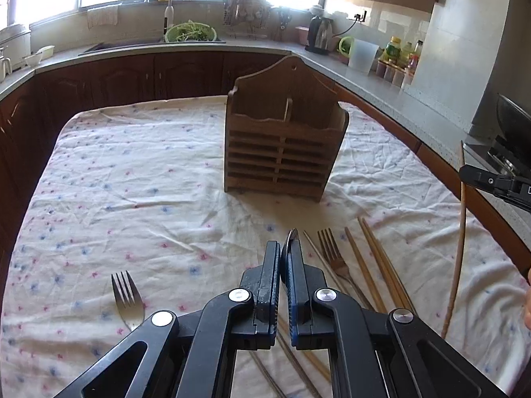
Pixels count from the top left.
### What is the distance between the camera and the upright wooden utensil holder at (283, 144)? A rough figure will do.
30 centimetres

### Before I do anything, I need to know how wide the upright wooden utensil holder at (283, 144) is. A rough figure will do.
15 centimetres

